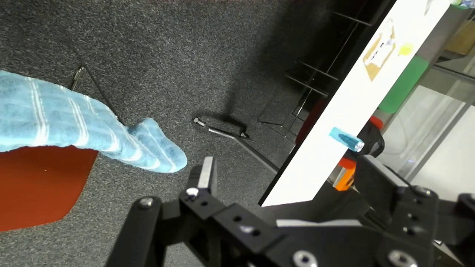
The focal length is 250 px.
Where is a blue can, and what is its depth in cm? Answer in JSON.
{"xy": [343, 138], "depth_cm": 125.3}
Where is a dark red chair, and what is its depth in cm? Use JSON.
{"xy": [41, 189], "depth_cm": 75.3}
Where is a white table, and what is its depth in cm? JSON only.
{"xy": [304, 174], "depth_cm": 140.4}
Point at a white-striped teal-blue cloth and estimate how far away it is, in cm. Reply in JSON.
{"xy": [92, 122], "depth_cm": 47.3}
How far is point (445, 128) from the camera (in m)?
2.676
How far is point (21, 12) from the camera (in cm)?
85.9
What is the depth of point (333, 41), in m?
2.307
